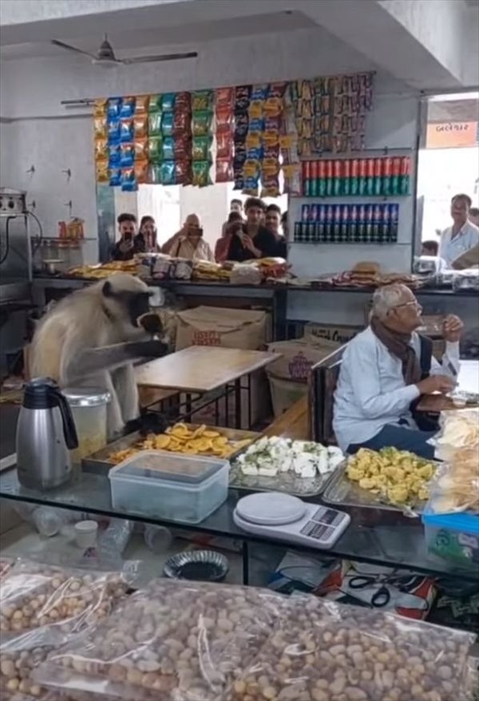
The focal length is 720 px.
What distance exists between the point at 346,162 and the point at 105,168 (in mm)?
2075

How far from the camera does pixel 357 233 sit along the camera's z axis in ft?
19.1

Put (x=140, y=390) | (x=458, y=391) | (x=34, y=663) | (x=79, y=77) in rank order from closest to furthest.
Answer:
(x=34, y=663) < (x=458, y=391) < (x=140, y=390) < (x=79, y=77)

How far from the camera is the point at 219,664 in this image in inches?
37.4

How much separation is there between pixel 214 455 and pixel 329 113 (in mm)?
4077

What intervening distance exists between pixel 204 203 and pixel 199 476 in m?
7.19

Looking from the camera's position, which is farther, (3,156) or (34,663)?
(3,156)

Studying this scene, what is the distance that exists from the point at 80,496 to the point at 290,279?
13.5 feet

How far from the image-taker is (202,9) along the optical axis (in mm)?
3021

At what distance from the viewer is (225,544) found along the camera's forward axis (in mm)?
2775

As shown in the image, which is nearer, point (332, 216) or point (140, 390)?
point (140, 390)

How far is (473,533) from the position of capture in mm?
1375

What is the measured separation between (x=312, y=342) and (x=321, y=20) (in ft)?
9.17

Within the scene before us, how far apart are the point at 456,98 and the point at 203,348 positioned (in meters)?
2.82

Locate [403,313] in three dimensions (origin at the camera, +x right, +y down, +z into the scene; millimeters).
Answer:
(711, -161, 3107)

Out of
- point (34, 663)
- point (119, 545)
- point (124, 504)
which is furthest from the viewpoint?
point (119, 545)

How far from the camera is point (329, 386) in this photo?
3576 mm

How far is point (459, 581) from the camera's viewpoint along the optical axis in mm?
1513

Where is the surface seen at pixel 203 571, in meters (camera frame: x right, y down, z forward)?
(-0.13, 0.77, 2.50)

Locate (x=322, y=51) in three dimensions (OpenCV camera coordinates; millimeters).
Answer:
(660, -2364, 5668)

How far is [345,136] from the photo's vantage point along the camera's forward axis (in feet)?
17.9

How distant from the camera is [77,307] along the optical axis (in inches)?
128
